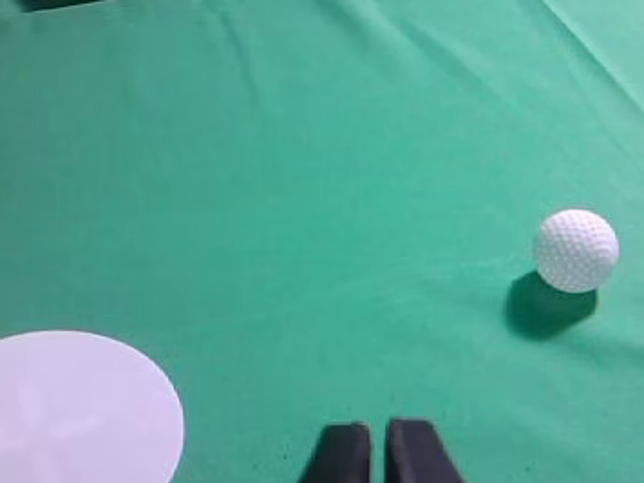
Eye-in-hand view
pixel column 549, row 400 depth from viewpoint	38.2 cm
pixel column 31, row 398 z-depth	39.4 cm
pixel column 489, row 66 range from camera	58.4 cm
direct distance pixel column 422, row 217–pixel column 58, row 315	19.2 cm
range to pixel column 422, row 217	47.8 cm
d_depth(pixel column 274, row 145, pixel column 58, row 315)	9.5 cm
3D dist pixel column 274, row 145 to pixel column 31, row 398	21.4 cm
